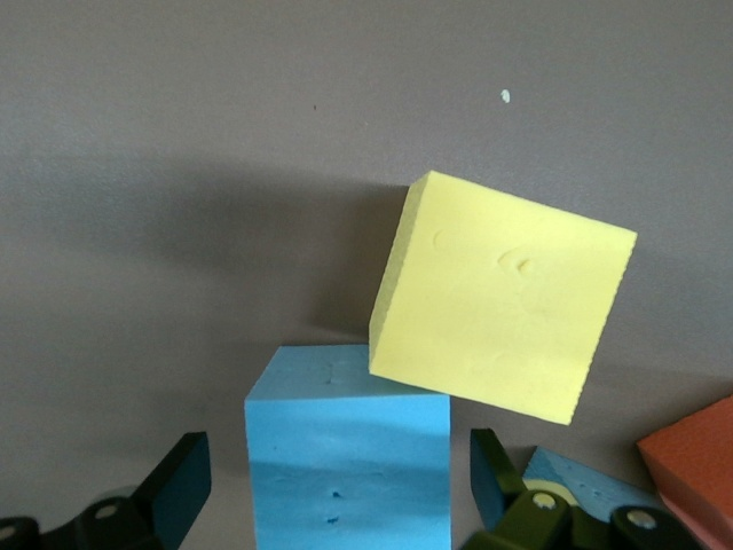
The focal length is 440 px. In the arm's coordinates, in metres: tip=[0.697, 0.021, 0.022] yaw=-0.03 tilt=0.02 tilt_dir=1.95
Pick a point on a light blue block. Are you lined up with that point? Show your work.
Light blue block: pixel (344, 458)
Where the gripper would land: (340, 438)
Offset right in the image: about 0.003 m
Offset up in the image: about 0.009 m (as if seen from straight overhead; perspective puts the point's pixel below the landing spot)
Image right, in the arm's axes = (cos(yaw), sin(yaw)) = (cos(-0.03), sin(-0.03)) = (1.000, -0.030)
Image up, in the arm's axes = (-sin(yaw), cos(yaw)) = (0.030, 1.000)
Move = offset right * image right + offset up * image up = 0.003 * (1.000, -0.030) + 0.009 * (0.030, 1.000) = (0.003, 0.009) m
New position = tip + move = (0.697, 0.021) + (0.003, 0.009) = (0.700, 0.030) m
Distance to move = sqrt(0.003^2 + 0.009^2) = 0.009 m
Lined up (within 0.02 m)? 0.009 < 0.02, so yes
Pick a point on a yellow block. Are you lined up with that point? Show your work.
Yellow block: pixel (504, 297)
Where the gripper would land: (340, 438)
Offset right in the image: about 0.048 m
Offset up in the image: about 0.057 m
Image right, in the arm's axes = (cos(yaw), sin(yaw)) = (cos(-0.03), sin(-0.03)) = (1.000, -0.030)
Image up, in the arm's axes = (-sin(yaw), cos(yaw)) = (0.030, 1.000)
Move = offset right * image right + offset up * image up = 0.048 * (1.000, -0.030) + 0.057 * (0.030, 1.000) = (0.050, 0.056) m
New position = tip + move = (0.697, 0.021) + (0.050, 0.056) = (0.747, 0.077) m
Distance to move = sqrt(0.050^2 + 0.056^2) = 0.075 m
Lined up (within 0.02 m)? 0.075 >= 0.02, so no
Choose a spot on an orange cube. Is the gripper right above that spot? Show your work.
Orange cube: pixel (692, 470)
Where the gripper would land: (340, 438)
Offset right in the image: about 0.131 m
Offset up in the image: about -0.014 m
Image right, in the arm's axes = (cos(yaw), sin(yaw)) = (cos(-0.03), sin(-0.03)) = (1.000, -0.030)
Image up, in the arm's axes = (-sin(yaw), cos(yaw)) = (0.030, 1.000)
Move = offset right * image right + offset up * image up = 0.131 * (1.000, -0.030) + (-0.014) * (0.030, 1.000) = (0.131, -0.018) m
New position = tip + move = (0.697, 0.021) + (0.131, -0.018) = (0.828, 0.003) m
Distance to move = sqrt(0.131^2 + (-0.018)^2) = 0.132 m
Lined up (within 0.02 m)? 0.132 >= 0.02, so no
